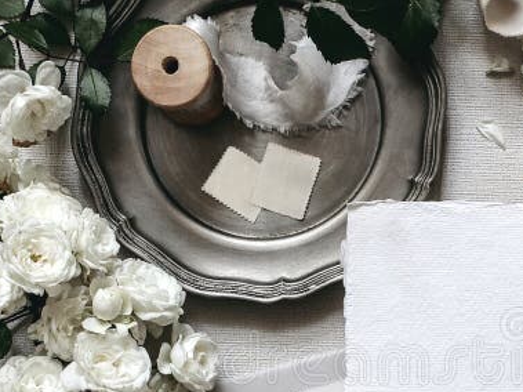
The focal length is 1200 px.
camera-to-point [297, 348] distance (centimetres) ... 48.6
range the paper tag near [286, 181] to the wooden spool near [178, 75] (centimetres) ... 6.0
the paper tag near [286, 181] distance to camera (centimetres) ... 48.9
